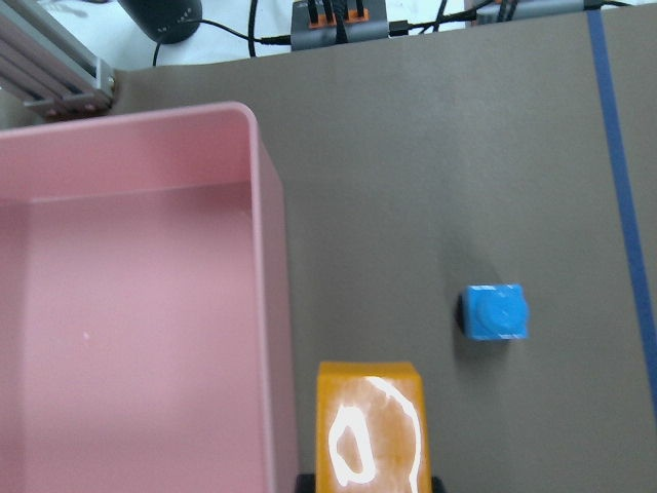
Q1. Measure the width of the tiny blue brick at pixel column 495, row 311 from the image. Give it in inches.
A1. 1.5 inches

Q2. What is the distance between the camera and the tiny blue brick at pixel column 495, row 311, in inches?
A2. 10.4 inches

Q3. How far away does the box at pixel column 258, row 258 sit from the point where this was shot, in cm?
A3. 24.2 centimeters

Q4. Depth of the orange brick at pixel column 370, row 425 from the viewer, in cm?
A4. 13.2 centimeters

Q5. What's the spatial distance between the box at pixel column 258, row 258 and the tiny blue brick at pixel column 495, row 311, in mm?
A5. 135 millimeters

